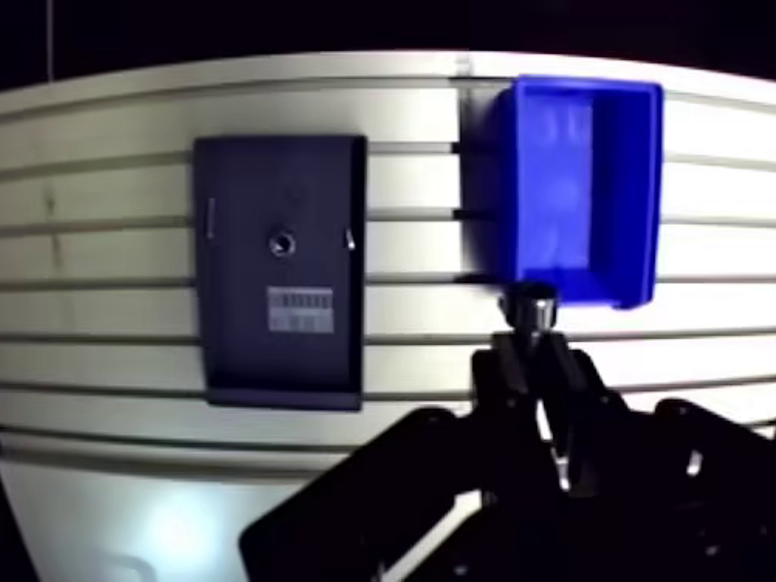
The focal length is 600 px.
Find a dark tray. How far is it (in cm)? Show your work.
Location: (240, 333)
Edges: (279, 135), (279, 407)
Size in pixels = 407 − 135 = 272 px
Real size ≈ 20.8 cm
Depth = focal length × real size / size in pixels = 600 × 20.8 / 272 = 45.9 cm
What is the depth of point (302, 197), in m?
0.430
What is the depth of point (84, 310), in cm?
45.1
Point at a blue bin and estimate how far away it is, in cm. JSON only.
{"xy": [632, 188], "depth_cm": 40.2}
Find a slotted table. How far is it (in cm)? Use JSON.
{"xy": [79, 373], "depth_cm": 46.7}
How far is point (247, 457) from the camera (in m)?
0.495
